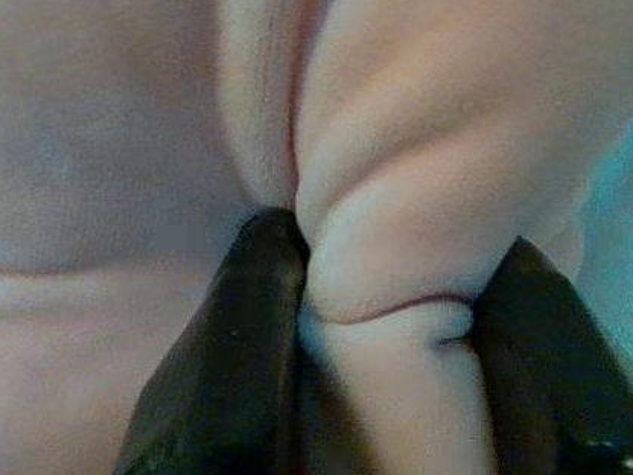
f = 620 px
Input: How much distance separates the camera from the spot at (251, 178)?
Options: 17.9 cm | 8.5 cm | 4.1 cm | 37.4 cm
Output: 8.5 cm
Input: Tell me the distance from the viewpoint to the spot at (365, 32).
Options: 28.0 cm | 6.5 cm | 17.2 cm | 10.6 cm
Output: 6.5 cm
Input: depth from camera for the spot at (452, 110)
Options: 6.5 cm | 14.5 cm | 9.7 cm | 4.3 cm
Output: 6.5 cm
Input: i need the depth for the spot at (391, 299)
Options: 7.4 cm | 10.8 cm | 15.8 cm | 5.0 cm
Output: 7.4 cm
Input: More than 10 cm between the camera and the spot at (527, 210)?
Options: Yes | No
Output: No
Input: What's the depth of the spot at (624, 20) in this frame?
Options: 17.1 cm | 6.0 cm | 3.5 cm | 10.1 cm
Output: 6.0 cm
